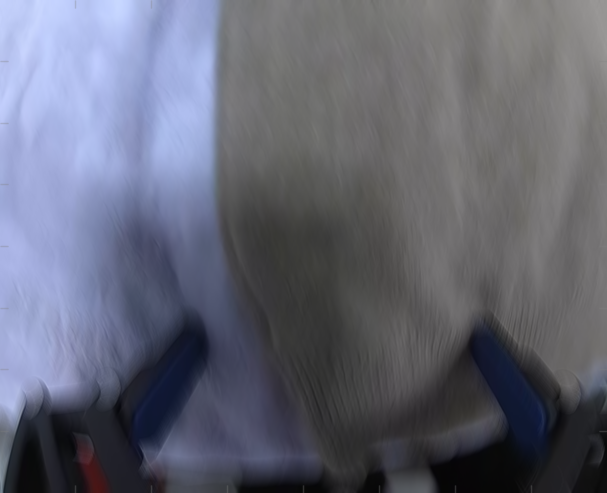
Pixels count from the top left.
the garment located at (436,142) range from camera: 4.6 inches
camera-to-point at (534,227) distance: 4.8 inches
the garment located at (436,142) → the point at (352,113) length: 1.5 inches
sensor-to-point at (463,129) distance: 4.5 inches
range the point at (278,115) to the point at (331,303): 3.0 inches
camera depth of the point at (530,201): 4.7 inches
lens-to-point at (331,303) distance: 4.8 inches
